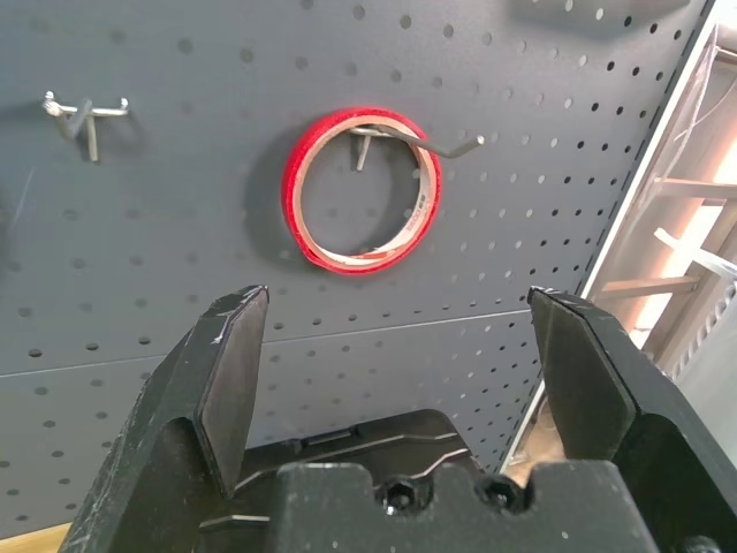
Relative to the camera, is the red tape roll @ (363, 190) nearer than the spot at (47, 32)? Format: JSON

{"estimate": false}

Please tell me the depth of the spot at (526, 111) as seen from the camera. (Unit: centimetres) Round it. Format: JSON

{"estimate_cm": 28}

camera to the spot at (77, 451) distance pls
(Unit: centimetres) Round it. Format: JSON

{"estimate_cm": 26}

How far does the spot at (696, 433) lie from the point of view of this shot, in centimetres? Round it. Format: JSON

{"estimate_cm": 7}

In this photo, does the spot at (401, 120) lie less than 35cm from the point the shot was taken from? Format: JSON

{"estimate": true}

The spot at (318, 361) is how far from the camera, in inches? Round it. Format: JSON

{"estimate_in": 12}

